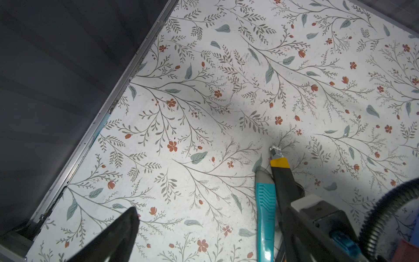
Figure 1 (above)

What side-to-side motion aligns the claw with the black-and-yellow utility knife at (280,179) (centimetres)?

12.3 right

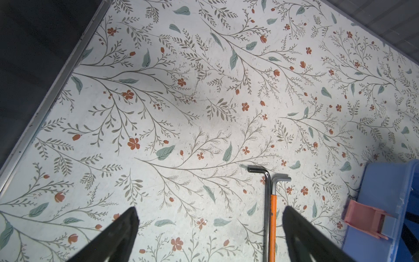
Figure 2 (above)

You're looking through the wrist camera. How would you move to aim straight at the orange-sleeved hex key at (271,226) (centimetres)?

11.3 right, 17.3 down

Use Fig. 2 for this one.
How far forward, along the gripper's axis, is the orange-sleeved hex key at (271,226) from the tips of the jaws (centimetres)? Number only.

10.1

